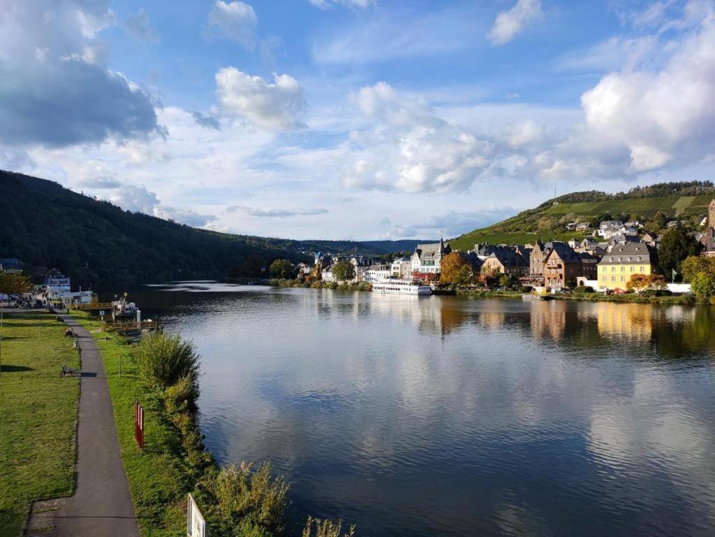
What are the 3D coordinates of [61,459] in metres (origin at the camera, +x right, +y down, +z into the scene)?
(-7.86, 5.08, 13.69)

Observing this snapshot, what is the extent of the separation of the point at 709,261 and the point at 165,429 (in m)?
79.0

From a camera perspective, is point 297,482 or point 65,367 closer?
point 297,482

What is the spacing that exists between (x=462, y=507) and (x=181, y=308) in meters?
62.7

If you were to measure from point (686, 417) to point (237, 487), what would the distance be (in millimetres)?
19271

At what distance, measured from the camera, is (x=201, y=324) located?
53781 millimetres

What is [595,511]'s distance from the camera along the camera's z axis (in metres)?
14.3

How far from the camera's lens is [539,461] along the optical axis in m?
17.5

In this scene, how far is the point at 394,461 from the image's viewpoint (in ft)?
56.8

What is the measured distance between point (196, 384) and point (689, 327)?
44.8 m

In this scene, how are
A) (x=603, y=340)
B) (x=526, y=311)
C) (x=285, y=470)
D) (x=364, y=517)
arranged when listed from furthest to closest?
(x=526, y=311) → (x=603, y=340) → (x=285, y=470) → (x=364, y=517)

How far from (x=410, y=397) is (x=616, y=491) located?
1093 centimetres

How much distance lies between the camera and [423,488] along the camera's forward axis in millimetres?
15453

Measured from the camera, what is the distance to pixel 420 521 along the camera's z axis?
533 inches

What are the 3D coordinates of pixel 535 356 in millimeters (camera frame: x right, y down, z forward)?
(12214, 6071, 35375)

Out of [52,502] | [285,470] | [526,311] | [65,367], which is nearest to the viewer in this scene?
[52,502]

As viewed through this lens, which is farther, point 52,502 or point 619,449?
point 619,449

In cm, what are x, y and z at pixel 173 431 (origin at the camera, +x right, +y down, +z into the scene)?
(-630, 558, 1762)

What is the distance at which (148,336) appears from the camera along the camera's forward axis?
86.5 ft

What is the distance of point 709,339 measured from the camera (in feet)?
136

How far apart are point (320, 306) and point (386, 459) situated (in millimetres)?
60445

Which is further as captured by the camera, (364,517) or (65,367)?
(65,367)

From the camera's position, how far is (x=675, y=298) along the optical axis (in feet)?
232
